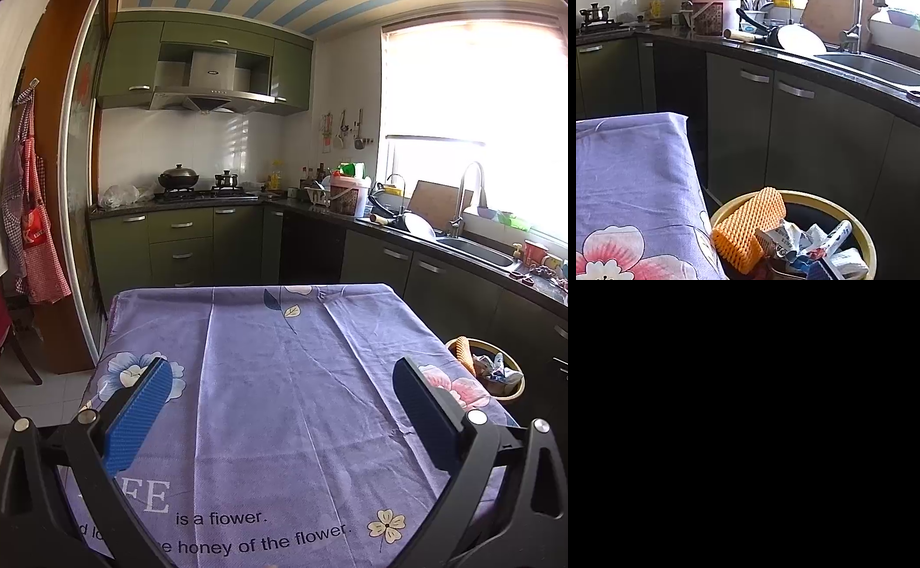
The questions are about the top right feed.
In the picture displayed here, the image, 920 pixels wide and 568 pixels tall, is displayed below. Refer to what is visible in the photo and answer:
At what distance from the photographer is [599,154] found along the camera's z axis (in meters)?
0.46

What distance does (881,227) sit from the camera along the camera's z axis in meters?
0.68

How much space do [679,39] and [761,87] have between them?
22.82 inches

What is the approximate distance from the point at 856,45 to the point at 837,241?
921 millimetres

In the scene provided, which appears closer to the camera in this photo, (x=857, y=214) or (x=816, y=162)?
(x=857, y=214)

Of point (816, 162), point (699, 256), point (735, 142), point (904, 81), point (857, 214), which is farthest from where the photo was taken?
point (735, 142)

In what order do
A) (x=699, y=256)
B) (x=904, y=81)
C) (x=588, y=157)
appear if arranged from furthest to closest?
(x=904, y=81)
(x=588, y=157)
(x=699, y=256)

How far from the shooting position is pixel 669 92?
159.0 centimetres

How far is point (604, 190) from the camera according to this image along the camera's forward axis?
0.37 m

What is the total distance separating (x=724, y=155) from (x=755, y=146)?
0.24 m

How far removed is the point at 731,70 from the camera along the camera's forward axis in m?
1.09

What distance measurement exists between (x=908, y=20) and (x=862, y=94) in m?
0.65

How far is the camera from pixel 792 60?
842 mm

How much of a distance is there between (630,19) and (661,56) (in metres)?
0.80

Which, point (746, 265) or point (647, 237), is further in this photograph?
point (746, 265)

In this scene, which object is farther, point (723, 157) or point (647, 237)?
point (723, 157)

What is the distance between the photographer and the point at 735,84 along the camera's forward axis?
1.08 meters

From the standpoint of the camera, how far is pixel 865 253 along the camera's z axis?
37.4 centimetres

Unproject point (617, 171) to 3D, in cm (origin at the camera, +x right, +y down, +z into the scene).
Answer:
(-18.7, 4.3, 41.8)

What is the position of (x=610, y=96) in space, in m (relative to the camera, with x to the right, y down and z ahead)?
(-0.875, -0.303, 1.859)

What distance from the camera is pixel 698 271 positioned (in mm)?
270

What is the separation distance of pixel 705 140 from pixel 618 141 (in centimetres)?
88.5

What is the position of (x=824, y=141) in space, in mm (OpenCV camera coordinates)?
(203, 0, 798)
